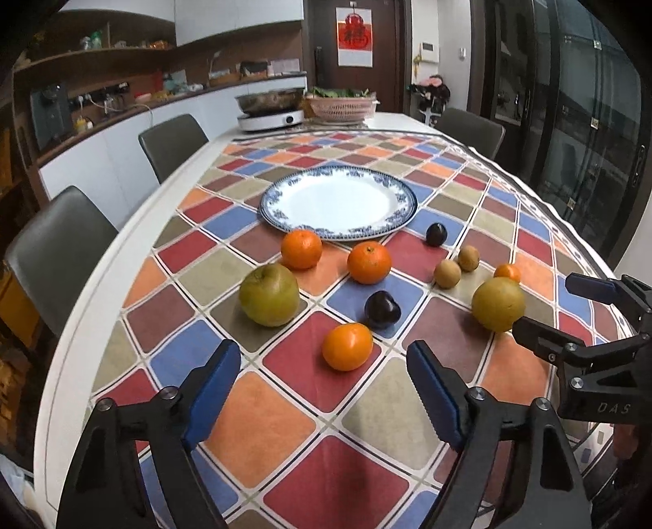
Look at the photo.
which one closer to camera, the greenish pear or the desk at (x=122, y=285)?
The nearer one is the greenish pear.
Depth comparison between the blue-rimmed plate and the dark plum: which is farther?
My answer is the blue-rimmed plate.
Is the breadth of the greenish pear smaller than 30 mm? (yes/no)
no
